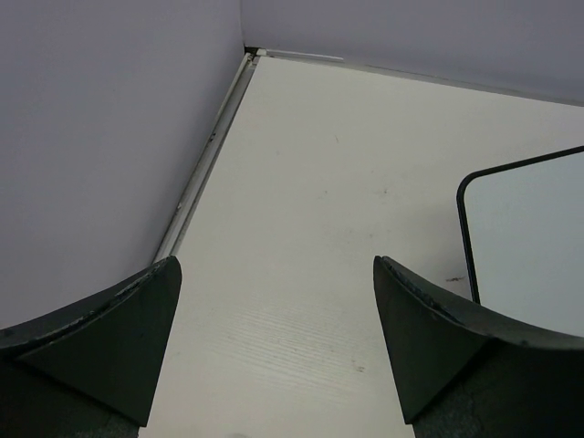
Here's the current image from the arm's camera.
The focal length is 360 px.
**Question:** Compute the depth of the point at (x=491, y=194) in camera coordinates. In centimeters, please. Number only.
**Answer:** 35.3

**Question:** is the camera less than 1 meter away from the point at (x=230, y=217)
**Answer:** Yes

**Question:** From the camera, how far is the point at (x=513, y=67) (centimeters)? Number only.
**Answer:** 68.9

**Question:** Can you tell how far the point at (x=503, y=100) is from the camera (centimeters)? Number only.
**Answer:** 68.4

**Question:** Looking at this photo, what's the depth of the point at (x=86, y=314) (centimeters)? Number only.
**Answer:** 8.7

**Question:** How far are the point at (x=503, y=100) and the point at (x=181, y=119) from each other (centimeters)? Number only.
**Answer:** 60.0

